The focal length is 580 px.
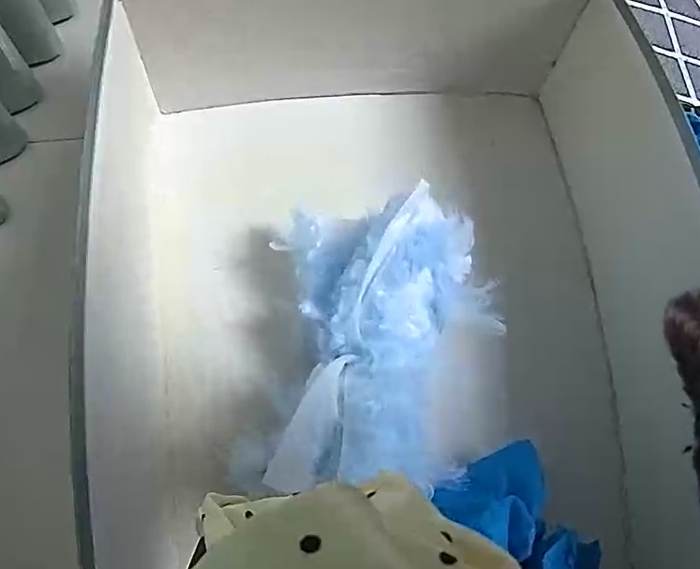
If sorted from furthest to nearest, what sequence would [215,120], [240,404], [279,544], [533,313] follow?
[215,120], [533,313], [240,404], [279,544]

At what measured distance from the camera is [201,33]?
0.230m

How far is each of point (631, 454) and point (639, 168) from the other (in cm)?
12.3

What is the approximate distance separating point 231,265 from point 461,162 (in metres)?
0.121

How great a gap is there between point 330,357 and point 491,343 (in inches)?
3.13

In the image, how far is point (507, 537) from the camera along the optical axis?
16.8 centimetres

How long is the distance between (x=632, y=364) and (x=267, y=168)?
0.187 meters

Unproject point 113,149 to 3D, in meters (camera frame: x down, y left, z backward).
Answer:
(-0.050, 0.079, -0.184)

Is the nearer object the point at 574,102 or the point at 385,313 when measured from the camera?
the point at 385,313

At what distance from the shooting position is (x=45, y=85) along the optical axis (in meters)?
0.957

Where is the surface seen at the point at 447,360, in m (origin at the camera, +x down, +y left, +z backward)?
(0.032, -0.042, -0.242)

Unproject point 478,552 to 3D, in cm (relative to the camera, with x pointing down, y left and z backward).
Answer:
(3.7, -1.9, -7.3)

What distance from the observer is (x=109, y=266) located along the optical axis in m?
0.169

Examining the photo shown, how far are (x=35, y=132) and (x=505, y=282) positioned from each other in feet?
3.154

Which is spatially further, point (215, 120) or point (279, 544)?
point (215, 120)

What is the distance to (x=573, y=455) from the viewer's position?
0.758 feet

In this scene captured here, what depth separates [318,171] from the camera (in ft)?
0.883

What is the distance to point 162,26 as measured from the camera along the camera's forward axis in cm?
21.9

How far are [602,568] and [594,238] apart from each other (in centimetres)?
15.1

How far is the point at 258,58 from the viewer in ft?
0.828

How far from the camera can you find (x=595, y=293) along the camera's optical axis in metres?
0.258

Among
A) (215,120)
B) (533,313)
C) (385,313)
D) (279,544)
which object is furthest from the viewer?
(215,120)

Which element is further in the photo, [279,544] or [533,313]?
[533,313]
